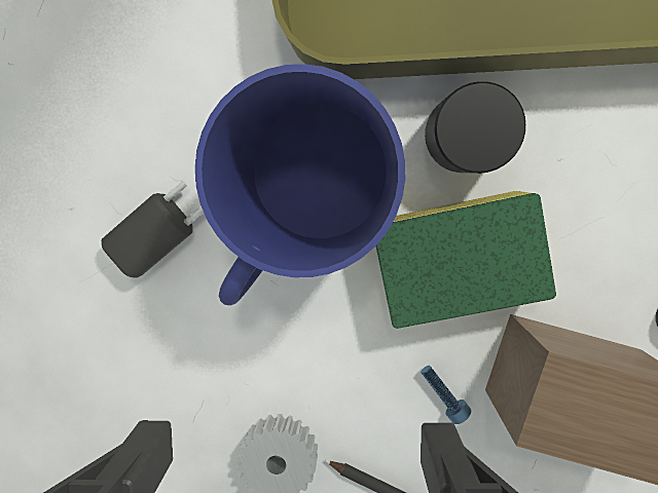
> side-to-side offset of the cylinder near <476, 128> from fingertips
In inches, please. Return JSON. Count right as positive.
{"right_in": 3}
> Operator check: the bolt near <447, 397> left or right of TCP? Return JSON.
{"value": "right"}
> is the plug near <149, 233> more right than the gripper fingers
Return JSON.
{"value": false}
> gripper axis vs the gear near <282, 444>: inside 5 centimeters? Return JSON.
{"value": false}
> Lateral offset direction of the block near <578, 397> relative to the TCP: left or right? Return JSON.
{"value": "right"}
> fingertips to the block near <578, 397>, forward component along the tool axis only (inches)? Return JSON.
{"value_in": 5}
